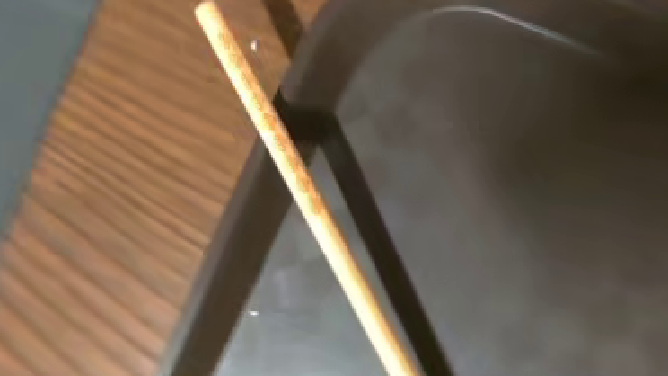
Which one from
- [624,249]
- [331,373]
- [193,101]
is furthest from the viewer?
[193,101]

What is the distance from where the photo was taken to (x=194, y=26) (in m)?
0.211

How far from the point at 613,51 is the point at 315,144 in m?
0.092

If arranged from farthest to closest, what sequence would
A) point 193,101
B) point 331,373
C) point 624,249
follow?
point 193,101, point 331,373, point 624,249

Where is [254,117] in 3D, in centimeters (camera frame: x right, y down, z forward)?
(-2.5, -2.1, 18.0)

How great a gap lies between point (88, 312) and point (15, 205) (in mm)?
54

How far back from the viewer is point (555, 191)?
0.173 meters

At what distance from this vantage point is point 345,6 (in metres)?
0.191

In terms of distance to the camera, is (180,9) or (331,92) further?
(180,9)

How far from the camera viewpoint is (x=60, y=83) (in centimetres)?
22.6

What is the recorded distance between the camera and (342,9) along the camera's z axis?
19.2cm

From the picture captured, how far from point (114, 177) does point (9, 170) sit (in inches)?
1.71

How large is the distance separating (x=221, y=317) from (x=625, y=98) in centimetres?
14.4

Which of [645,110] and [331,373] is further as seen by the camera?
[331,373]

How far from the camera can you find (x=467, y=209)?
7.06 inches

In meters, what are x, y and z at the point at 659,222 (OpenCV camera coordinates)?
(0.090, 0.010, 0.164)

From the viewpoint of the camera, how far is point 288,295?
0.639 feet

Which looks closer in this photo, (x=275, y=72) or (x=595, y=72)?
(x=595, y=72)

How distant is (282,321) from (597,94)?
0.119 m

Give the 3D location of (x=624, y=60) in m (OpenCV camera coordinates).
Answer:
(0.082, -0.036, 0.169)

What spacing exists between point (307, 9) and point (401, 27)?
1.30 inches

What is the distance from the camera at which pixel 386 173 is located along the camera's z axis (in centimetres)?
18.7

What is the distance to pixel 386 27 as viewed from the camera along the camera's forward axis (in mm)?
189
